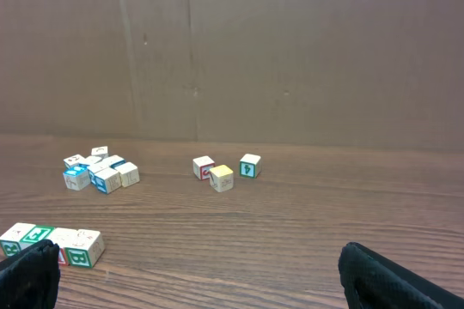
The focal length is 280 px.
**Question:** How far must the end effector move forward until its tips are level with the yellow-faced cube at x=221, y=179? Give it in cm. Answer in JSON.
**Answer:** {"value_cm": 32}

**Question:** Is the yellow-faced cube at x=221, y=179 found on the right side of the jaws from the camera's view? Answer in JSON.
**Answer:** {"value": true}

